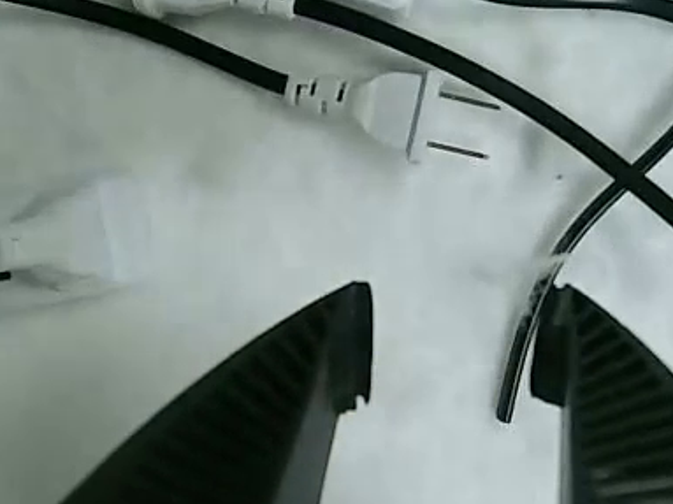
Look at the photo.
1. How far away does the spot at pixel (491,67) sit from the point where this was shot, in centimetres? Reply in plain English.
It's roughly 20 cm from the lens.
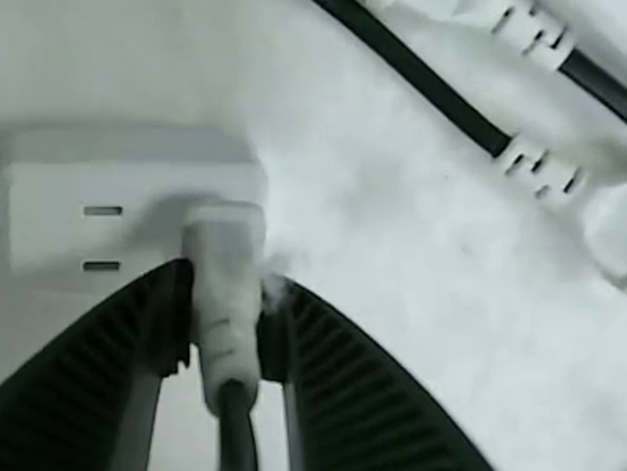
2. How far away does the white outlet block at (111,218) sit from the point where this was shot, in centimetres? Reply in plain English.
It's roughly 14 cm from the lens.
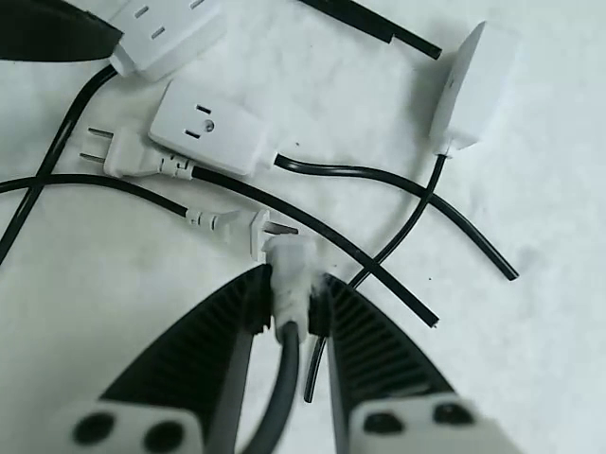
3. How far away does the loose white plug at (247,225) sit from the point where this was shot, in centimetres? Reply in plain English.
It's roughly 19 cm from the lens.
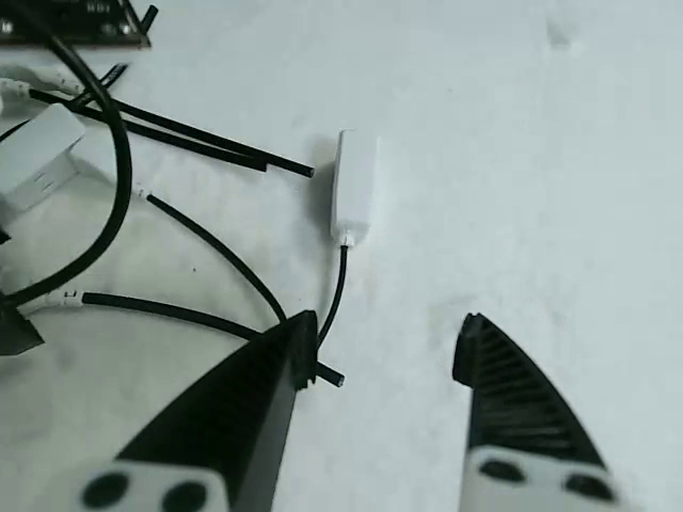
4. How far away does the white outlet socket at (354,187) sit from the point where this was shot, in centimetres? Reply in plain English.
It's roughly 22 cm from the lens.
